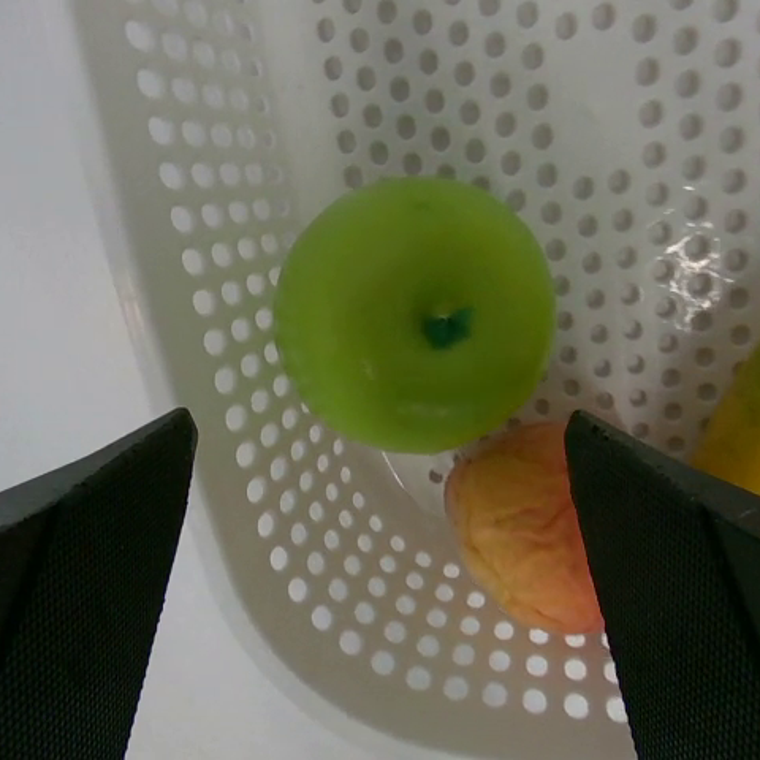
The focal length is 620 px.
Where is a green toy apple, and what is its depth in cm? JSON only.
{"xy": [412, 314], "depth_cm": 14.7}
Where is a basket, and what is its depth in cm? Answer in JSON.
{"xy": [626, 143], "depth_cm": 19.0}
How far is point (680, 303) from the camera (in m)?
0.197
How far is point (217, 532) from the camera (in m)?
0.170
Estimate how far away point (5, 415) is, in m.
0.324
